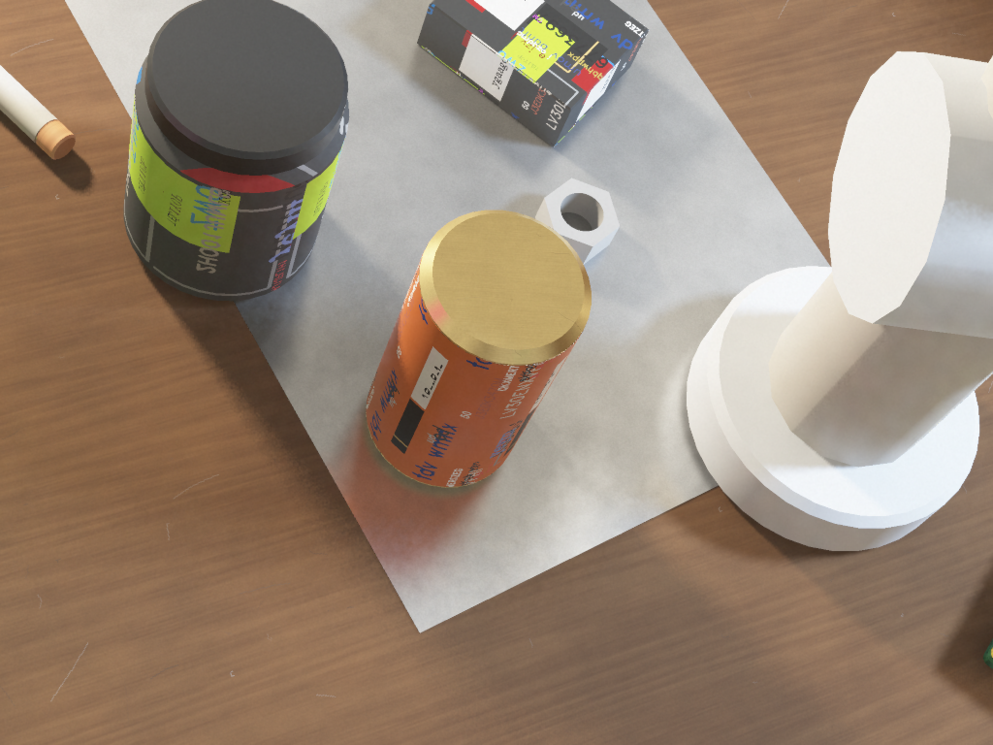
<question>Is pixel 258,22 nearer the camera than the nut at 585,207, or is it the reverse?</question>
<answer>pixel 258,22</answer>
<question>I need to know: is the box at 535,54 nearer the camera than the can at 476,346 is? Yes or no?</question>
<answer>No</answer>
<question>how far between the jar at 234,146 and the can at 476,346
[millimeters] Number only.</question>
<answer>121</answer>
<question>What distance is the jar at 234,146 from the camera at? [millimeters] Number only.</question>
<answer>648</answer>
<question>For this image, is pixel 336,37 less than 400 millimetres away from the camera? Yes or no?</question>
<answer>No</answer>
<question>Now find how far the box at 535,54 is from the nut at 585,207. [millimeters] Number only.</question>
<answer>75</answer>
